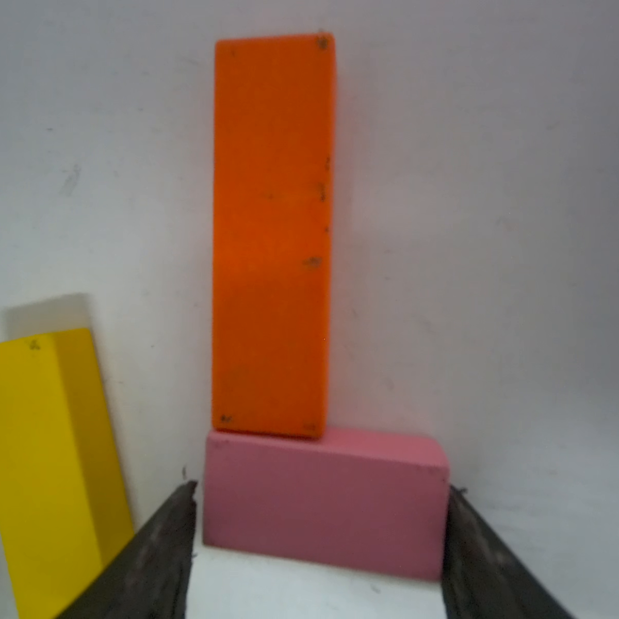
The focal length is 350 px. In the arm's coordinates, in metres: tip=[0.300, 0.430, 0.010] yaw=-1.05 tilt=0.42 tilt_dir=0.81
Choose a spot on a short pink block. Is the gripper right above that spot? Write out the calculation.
Short pink block: pixel (323, 504)
Where the gripper would land: (322, 509)
Gap right in the image ≈ 0.002 m
Gap up in the image ≈ 0.009 m
Image right, in the arm's axes = (cos(yaw), sin(yaw)) = (cos(-1.05), sin(-1.05)) = (0.498, -0.867)
Image up, in the arm's axes = (-sin(yaw), cos(yaw)) = (0.867, 0.498)
Move = gap right * image right + gap up * image up = 0.002 * (0.498, -0.867) + 0.009 * (0.867, 0.498) = (0.009, 0.003) m
Goal = tip + move = (0.300, 0.430) + (0.009, 0.003) = (0.309, 0.433) m
Distance to move = sqrt(0.009^2 + 0.003^2) = 0.009 m
Lined up (within 0.02 m)? 0.009 < 0.02, so yes
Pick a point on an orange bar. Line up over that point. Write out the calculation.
Orange bar: pixel (270, 235)
Where the gripper would land: (322, 509)
Gap right in the image ≈ -0.012 m
Gap up in the image ≈ 0.067 m
Image right, in the arm's axes = (cos(yaw), sin(yaw)) = (cos(-1.05), sin(-1.05)) = (0.498, -0.867)
Image up, in the arm's axes = (-sin(yaw), cos(yaw)) = (0.867, 0.498)
Move = gap right * image right + gap up * image up = -0.012 * (0.498, -0.867) + 0.067 * (0.867, 0.498) = (0.052, 0.044) m
Goal = tip + move = (0.300, 0.430) + (0.052, 0.044) = (0.352, 0.474) m
Distance to move = sqrt(0.052^2 + 0.044^2) = 0.068 m
Already lined up (within 0.02 m)? 0.068 >= 0.02, so no
